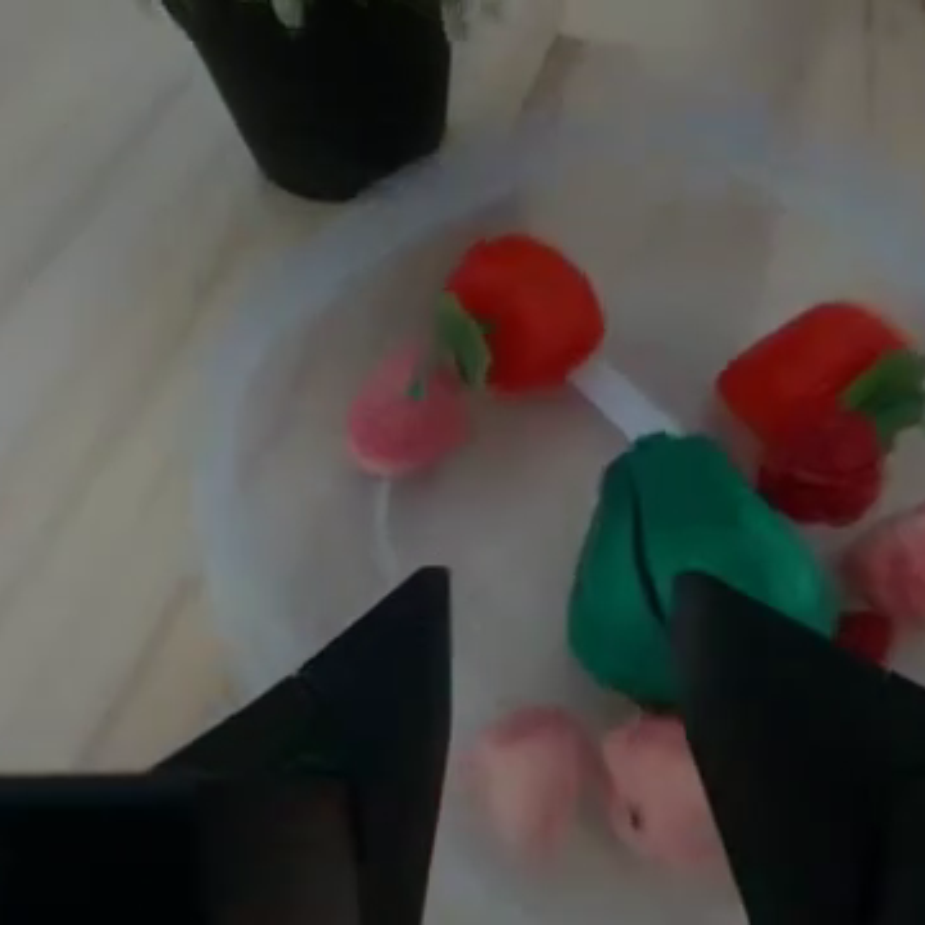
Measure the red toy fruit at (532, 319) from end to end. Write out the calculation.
Actual span ≈ 3.8 cm
Edge pixels: (499, 236), (559, 384)
Span in pixels = √((559 − 499)² + (384 − 236)²) = 160 px
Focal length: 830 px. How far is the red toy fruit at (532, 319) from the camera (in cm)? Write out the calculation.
Distance from the camera = focal length × actual span / span in pixels = 830 × 3.8 / 160 = 19.7 cm
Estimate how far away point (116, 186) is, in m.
0.267
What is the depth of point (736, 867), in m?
0.087
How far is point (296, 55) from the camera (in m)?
0.207
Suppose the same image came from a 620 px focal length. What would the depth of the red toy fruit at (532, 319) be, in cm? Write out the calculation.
Distance from the camera = focal length × actual span / span in pixels = 620 × 3.8 / 160 = 14.7 cm
